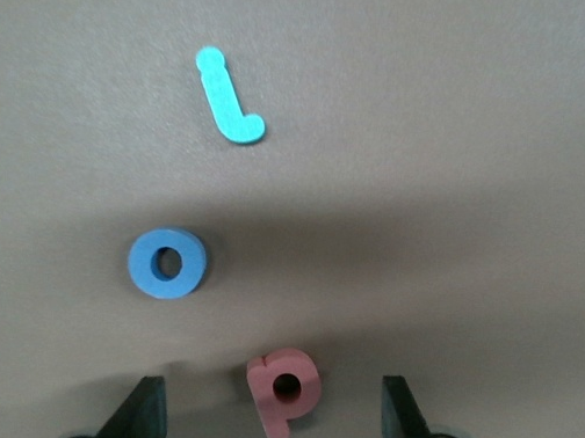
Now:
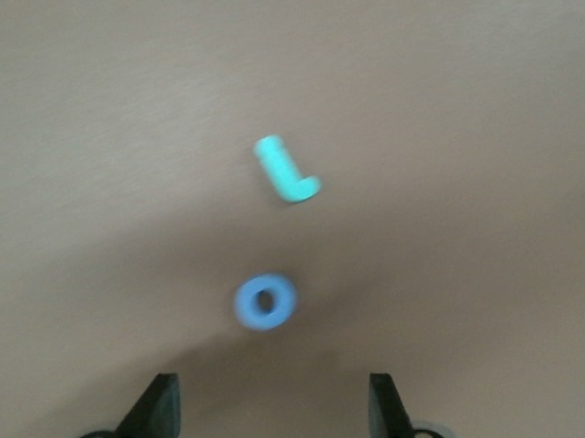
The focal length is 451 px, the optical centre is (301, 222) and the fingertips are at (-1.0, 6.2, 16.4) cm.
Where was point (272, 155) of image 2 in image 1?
[209, 73]
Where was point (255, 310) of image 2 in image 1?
[155, 271]
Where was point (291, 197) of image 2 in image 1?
[231, 136]
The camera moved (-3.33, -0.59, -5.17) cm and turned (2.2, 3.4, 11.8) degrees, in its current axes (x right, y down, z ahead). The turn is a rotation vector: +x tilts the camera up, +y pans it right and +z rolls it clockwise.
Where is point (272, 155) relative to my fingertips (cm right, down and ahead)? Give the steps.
Same point in image 1: (209, 73)
Lens distortion: small
Without the rotation = (209, 73) rotated by (-2.2, -3.4, -11.8) degrees = (155, 114)
Shift in x = 155 − 272 = -117 px
Pixels from centre = 155 − 301 = -146 px
Depth = (focal length × move right − pixels from centre × move ahead) ÷ shift = (451 × (-3.33) − (-146) × (-5.17)) ÷ (-117) = (-1501.83 − 754.82) ÷ (-117) = -2256.65 ÷ (-117) = 19.3 cm
Right of the camera = (x − centre x) × depth ÷ focal length = (272 − 301) × 19.3 ÷ 451 = -1.2 cm
Down from the camera = (y − centre y) × depth ÷ focal length = (155 − 222) × 19.3 ÷ 451 = -2.9 cm
Offset = (right, down, depth) − fingertips = (-1.2, -2.9, 19.3) − (-1.0, 6.2, 16.4) = (-0.2, -9.1, 2.9) cm
Would closing now pinch that exact spot? no
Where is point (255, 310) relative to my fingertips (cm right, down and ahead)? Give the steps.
Same point in image 1: (155, 271)
Lens distortion: small
Without the rotation = (155, 271) rotated by (-2.2, -3.4, -11.8) degrees = (139, 322)
Shift in x = 139 − 255 = -116 px
Pixels from centre = 139 − 301 = -162 px
Depth = (focal length × move right − pixels from centre × move ahead) ÷ shift = (451 × (-3.33) − (-162) × (-5.17)) ÷ (-116) = (-1501.83 − 837.54) ÷ (-116) = -2339.37 ÷ (-116) = 20.2 cm
Right of the camera = (x − centre x) × depth ÷ focal length = (255 − 301) × 20.2 ÷ 451 = -2.1 cm
Down from the camera = (y − centre y) × depth ÷ focal length = (310 − 222) × 20.2 ÷ 451 = 3.9 cm
Offset = (right, down, depth) − fingertips = (-2.1, 3.9, 20.2) − (-1.0, 6.2, 16.4) = (-1.1, -2.3, 3.8) cm
Would closing now pinch that exact spot? no
